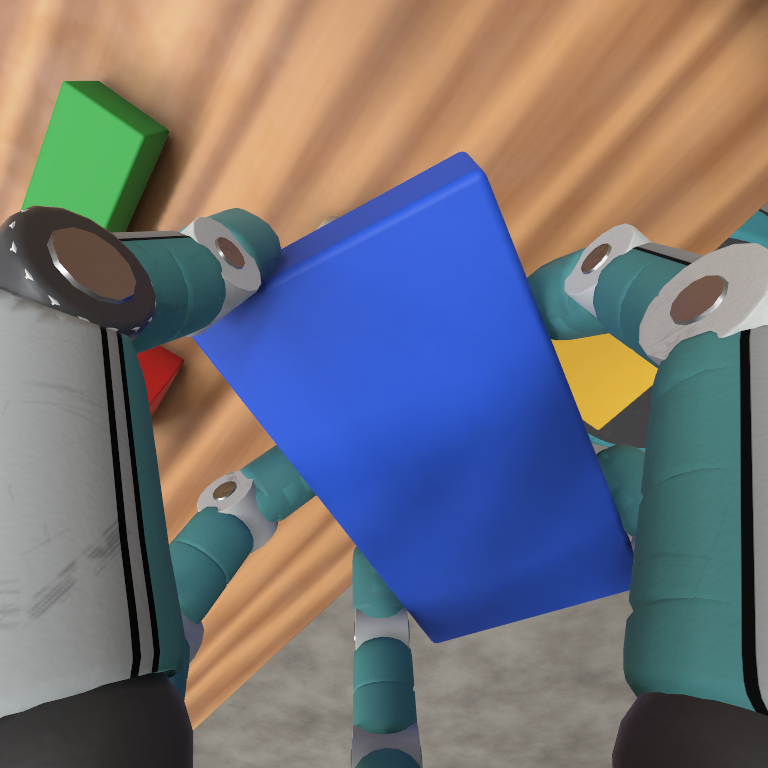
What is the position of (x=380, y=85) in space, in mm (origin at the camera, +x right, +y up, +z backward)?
(-2, 188, -318)

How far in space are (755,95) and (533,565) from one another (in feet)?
1.131

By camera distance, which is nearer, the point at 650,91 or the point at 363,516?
the point at 363,516

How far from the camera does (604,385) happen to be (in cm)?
36.9

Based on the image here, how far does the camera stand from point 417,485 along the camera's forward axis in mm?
131

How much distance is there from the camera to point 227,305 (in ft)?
0.303

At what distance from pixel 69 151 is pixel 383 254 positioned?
0.997 feet

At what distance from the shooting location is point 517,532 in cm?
13.8

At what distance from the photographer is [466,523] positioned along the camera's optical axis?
137 mm

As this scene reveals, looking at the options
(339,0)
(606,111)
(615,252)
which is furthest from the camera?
(606,111)

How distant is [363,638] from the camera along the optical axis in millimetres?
152

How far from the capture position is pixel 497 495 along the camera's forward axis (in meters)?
0.132

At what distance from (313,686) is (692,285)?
2.607 m

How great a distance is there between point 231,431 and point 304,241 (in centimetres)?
37.2

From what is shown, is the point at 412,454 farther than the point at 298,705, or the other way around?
the point at 298,705

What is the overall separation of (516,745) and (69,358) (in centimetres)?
309.3

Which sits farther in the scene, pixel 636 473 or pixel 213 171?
pixel 213 171

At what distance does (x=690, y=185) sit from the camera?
1.127 feet

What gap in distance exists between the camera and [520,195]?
13.77 inches

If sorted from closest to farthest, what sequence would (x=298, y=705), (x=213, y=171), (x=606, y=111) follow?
1. (x=606, y=111)
2. (x=213, y=171)
3. (x=298, y=705)

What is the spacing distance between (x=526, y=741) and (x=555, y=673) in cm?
59.8

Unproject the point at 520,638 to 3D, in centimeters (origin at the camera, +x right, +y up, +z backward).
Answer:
(54.9, -102.3, -202.9)

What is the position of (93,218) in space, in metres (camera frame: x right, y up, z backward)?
(-0.188, 0.107, -0.327)
